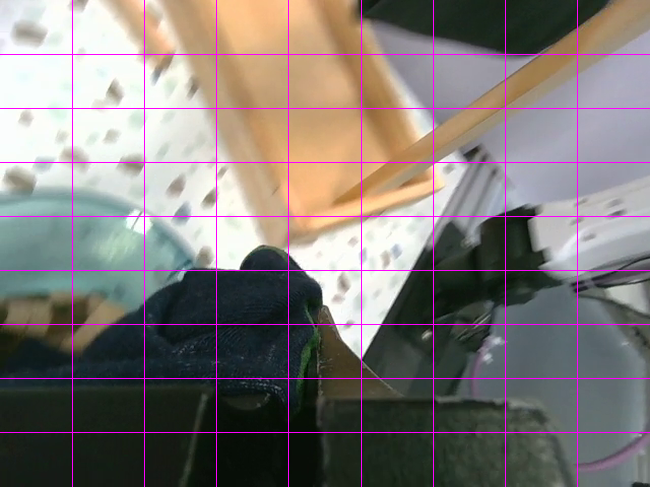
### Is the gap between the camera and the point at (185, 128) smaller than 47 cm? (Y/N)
Y.

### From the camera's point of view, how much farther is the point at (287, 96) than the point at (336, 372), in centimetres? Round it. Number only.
37

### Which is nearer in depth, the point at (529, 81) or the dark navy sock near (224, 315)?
dark navy sock near (224, 315)

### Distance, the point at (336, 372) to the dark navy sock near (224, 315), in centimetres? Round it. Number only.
3

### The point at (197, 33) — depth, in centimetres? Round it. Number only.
37

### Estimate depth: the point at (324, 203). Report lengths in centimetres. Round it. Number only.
43

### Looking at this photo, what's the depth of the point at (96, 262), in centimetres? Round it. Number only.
26

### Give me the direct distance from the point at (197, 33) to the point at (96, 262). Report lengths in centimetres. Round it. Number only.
24

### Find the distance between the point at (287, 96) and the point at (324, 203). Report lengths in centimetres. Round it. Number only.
13

